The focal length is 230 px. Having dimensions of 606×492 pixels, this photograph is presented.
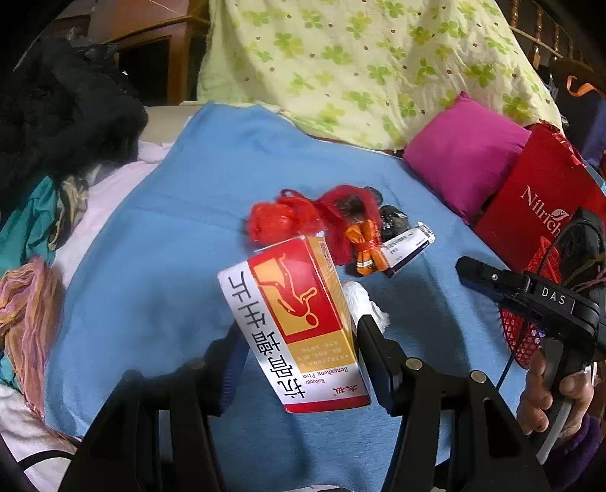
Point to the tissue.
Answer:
(365, 304)

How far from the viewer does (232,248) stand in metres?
0.288

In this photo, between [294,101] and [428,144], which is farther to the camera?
[294,101]

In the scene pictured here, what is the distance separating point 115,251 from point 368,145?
0.831m

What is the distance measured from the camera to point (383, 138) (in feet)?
2.546

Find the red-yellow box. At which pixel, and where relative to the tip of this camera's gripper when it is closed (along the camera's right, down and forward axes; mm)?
[299,317], offset (-1, -11, -38)

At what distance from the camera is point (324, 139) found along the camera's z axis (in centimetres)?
70.9

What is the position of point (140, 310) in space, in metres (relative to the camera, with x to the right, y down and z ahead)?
(-0.177, 0.055, 0.205)

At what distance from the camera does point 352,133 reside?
2.445 ft

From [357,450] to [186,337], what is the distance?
0.636ft

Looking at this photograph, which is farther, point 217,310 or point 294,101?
point 294,101

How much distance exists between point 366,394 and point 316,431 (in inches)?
4.29

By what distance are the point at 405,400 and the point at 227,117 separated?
661 mm

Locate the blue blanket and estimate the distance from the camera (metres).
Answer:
(158,265), 0.247 metres

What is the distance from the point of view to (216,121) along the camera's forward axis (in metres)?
0.499

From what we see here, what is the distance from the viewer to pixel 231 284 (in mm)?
97

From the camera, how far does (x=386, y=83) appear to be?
0.713 meters

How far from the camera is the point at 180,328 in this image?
20.4 cm

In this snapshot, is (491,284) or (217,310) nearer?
(491,284)

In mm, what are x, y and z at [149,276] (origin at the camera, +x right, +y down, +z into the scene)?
(-183, 20, 234)
